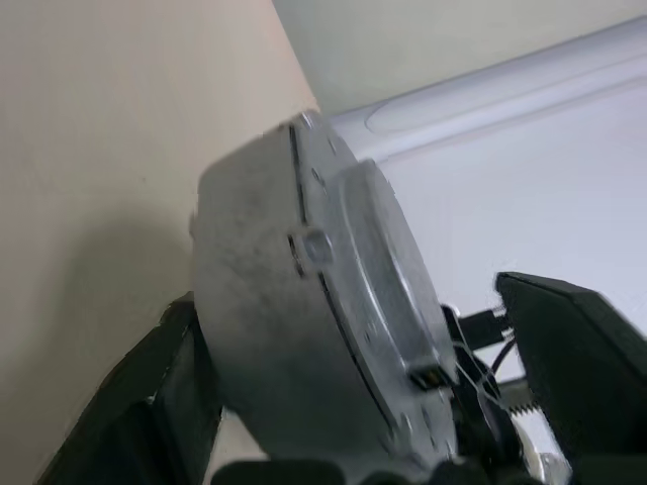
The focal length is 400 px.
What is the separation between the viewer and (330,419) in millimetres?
73

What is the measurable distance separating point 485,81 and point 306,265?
3.531 feet

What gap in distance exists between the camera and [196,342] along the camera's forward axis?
3.04 inches

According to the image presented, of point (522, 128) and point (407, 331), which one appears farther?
point (522, 128)

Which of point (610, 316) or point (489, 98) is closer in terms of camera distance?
point (610, 316)

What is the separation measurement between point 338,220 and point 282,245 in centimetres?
1.3

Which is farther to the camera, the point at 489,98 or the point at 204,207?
the point at 489,98

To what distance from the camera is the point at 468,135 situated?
3.225 ft

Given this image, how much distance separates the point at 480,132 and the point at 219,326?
1024 mm

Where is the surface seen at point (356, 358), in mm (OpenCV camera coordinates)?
(5, 19, 67)

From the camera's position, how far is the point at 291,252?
0.070 m

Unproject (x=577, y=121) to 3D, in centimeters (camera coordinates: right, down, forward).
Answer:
(57.0, -28.1, 89.3)

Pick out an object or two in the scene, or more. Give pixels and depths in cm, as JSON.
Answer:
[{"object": "puck", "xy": [304, 334], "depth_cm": 7.0}]

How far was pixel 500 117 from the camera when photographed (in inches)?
37.62

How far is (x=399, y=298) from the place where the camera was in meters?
0.079

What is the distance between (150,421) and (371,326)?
0.040 metres

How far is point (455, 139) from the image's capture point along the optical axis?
994 millimetres

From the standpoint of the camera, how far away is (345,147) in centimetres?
11.2
